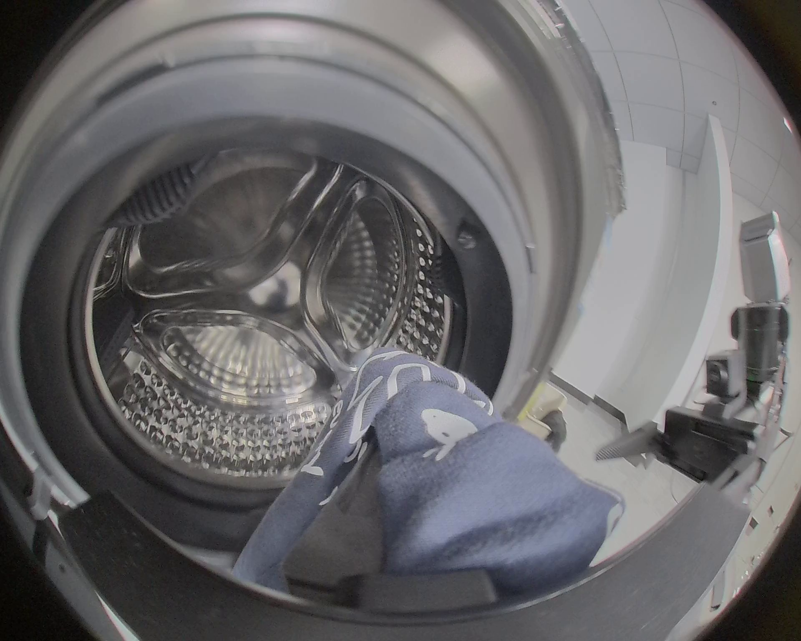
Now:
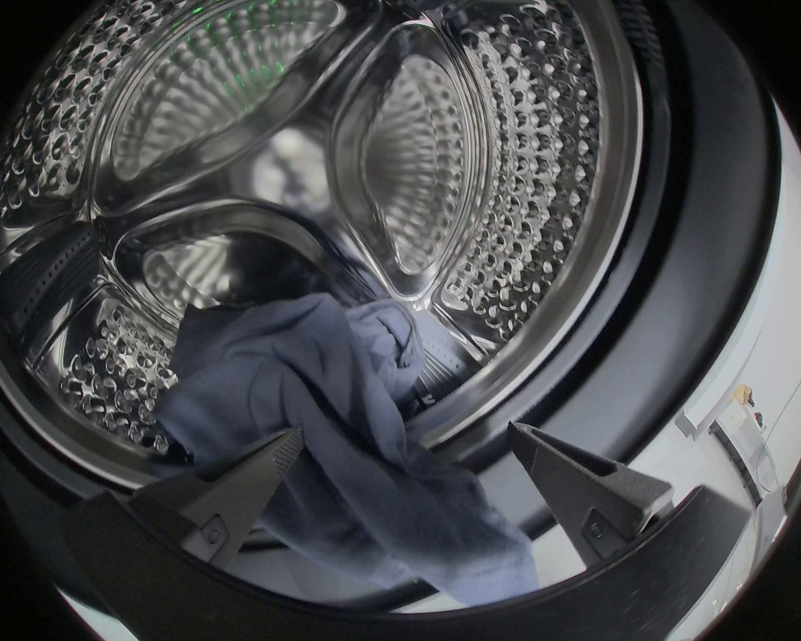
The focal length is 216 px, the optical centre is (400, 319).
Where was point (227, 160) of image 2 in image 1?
[234, 280]
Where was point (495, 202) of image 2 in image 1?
[412, 307]
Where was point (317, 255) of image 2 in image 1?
[289, 342]
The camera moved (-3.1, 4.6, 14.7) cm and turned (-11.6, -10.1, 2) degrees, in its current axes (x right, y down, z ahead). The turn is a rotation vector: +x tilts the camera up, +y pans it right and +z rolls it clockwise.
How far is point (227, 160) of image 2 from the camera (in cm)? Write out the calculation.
In image 1: (234, 280)
Lens distortion: too large to triangulate
Estimated depth ≈ 14.1 cm
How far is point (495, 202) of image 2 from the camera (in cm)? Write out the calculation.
In image 1: (412, 307)
Lens distortion: too large to triangulate
Estimated depth ≈ 25.3 cm
